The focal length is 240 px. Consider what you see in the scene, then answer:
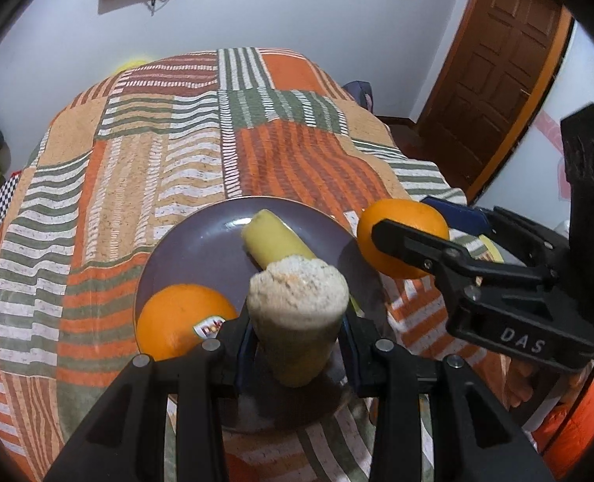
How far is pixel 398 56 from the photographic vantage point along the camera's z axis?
1.22 m

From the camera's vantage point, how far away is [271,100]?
13.60 inches

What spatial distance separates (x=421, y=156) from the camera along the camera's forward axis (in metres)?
1.62

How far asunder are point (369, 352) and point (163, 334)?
9.9 centimetres

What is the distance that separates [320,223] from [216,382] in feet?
0.55

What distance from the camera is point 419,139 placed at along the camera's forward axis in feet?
5.89

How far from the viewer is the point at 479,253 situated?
0.27 m

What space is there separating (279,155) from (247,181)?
0.07 metres

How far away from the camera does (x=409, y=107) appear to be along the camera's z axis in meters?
1.72

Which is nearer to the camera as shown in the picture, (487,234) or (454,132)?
(487,234)

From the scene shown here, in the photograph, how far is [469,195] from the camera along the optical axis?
1.02 m

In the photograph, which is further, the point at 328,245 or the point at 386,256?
the point at 328,245

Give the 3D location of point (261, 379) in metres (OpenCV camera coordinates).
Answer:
(-0.025, 0.094, 0.143)

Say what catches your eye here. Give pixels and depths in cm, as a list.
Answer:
- Dole sticker (209, 328): 11.4 cm

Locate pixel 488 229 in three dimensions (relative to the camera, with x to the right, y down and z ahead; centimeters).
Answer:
(13.1, -0.8, 12.7)

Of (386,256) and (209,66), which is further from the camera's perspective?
(209,66)

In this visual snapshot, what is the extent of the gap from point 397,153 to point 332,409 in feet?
1.43

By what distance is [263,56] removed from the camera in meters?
0.44
